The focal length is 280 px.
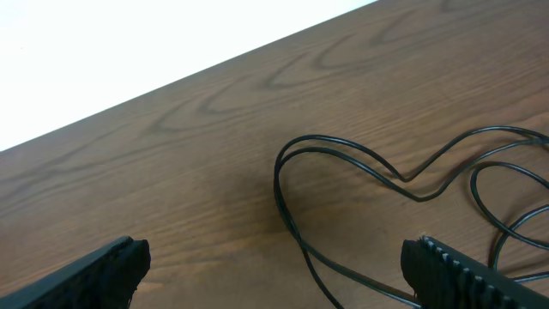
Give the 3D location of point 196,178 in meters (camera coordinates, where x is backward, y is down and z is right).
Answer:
(-0.388, 0.033, -0.113)

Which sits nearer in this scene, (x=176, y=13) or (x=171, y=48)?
(x=176, y=13)

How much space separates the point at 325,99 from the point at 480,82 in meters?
0.21

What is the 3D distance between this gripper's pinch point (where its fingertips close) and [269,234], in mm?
236

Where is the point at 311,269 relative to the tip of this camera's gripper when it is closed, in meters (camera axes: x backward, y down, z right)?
(-0.197, 0.087, 0.038)

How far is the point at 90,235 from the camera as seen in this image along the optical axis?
0.38 m

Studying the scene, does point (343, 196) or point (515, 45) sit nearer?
point (343, 196)

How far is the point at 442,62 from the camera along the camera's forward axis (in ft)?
1.34

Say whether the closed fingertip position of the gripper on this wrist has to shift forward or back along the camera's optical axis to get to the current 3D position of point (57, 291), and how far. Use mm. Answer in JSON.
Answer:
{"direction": "back", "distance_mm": 36}

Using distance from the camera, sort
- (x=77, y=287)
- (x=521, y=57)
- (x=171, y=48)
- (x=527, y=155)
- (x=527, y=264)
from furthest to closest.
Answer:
(x=171, y=48), (x=521, y=57), (x=527, y=155), (x=527, y=264), (x=77, y=287)

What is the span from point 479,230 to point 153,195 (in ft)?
1.30

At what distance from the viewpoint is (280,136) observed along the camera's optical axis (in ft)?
1.30

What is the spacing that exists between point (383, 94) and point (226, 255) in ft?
0.99

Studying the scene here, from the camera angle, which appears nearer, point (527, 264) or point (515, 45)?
point (527, 264)

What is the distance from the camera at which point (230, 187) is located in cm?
36.9

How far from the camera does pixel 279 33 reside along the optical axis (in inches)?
19.95

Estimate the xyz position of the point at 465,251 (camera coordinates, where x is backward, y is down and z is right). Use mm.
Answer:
(-273, 96, 186)

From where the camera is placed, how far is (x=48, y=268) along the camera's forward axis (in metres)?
0.36

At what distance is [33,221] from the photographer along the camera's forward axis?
40.9 cm

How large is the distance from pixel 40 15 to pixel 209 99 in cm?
24.8

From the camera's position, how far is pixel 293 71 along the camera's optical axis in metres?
0.46

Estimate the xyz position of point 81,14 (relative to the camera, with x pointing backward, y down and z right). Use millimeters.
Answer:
(-388, -198, -275)

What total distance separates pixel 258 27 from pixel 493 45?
0.36m

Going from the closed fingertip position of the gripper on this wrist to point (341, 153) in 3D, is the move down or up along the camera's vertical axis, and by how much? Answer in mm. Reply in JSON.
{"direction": "up", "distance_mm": 36}

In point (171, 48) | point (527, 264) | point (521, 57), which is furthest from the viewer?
point (171, 48)

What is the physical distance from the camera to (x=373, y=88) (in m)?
0.41
